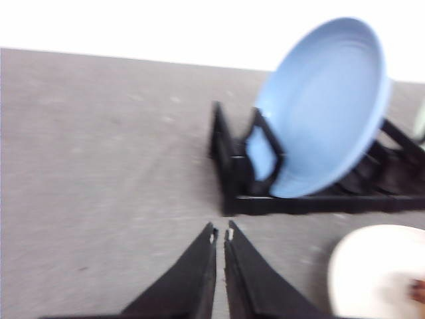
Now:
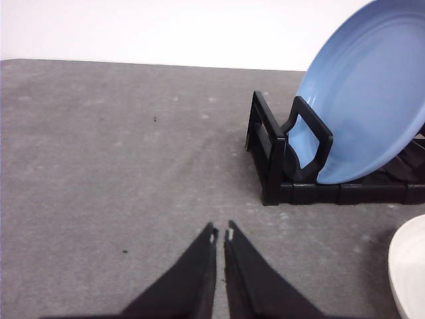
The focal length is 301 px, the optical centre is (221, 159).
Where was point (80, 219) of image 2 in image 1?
[35, 235]
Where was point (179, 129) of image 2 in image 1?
[141, 133]
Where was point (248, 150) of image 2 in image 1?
[210, 157]
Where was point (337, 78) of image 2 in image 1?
[295, 91]
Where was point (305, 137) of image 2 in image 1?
[263, 147]
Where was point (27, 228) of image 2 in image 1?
out of view
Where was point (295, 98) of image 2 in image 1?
[254, 108]
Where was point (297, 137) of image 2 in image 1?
[256, 146]
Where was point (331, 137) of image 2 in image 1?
[285, 155]
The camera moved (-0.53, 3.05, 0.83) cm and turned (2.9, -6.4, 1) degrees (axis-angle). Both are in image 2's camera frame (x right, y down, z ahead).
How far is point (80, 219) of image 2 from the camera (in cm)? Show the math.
In image 1: (35, 235)
Lens distortion: small
With the camera's turn undone = (35, 235) rotated by (-2.9, 6.4, -1) degrees = (78, 249)
Disparity in y = 249 − 219 = 30 px
Pixels from centre = 249 − 159 = 90 px
Depth = (focal length × move down − pixels from centre × move ahead) / disparity = (301 × 3.05 − 90 × 0.83) / 30 = (918.05 − 74.7) / 30 = 843.35 / 30 = 28.1 cm
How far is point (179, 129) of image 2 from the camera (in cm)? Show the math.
In image 1: (141, 133)
Lens distortion: small
With the camera's turn undone = (141, 133) rotated by (-2.9, 6.4, -1) degrees = (176, 150)
Disparity in y = 150 − 129 = 21 px
Pixels from centre = 150 − 159 = -9 px
Depth = (focal length × move down − pixels from centre × move ahead) / disparity = (301 × 3.05 − (-9) × 0.83) / 21 = (918.05 − (-7.47)) / 21 = 925.52 / 21 = 44.1 cm
